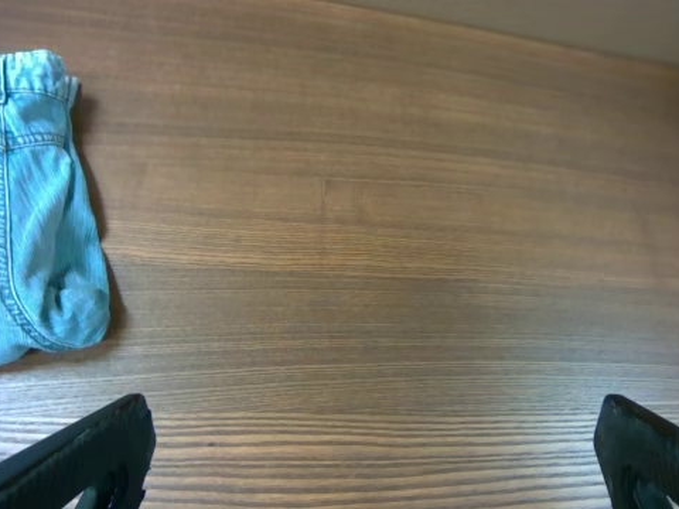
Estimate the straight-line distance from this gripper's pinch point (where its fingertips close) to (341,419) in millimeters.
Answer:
274

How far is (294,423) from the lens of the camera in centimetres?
34.6

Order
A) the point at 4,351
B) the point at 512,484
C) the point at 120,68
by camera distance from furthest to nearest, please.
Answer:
the point at 120,68
the point at 512,484
the point at 4,351

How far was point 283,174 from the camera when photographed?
44.6 centimetres

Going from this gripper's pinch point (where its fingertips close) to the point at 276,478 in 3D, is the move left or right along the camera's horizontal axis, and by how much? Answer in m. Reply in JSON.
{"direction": "left", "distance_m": 0.051}

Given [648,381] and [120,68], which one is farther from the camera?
[120,68]

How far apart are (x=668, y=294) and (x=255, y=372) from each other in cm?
43.0

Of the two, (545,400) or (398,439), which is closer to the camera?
(398,439)

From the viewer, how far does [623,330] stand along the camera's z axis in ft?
1.411

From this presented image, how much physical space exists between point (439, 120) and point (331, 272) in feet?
0.762

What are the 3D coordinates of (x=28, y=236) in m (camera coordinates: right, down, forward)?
(-0.211, -0.012, 0.331)

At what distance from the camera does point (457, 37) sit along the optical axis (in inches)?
23.28

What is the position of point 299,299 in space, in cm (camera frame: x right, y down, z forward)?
(-3.3, 3.8, 39.1)

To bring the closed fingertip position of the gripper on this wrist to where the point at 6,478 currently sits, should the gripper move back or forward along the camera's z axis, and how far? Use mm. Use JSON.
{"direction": "back", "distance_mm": 30}

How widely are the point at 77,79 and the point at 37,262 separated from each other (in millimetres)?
213

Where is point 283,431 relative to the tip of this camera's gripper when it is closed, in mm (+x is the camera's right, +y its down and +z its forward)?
(-48, 97, 247)

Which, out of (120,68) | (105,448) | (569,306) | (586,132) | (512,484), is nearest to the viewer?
(105,448)

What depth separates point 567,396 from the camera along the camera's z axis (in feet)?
1.277

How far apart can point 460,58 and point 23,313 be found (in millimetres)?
527

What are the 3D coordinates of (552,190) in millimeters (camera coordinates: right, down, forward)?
(240, -73, 498)

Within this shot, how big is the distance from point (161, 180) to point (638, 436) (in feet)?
1.366

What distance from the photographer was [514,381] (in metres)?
0.388

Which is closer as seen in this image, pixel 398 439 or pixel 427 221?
pixel 398 439

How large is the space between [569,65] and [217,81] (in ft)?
1.534

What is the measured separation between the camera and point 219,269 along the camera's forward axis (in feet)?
1.287

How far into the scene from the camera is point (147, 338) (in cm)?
35.8

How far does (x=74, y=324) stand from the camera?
31.8 cm
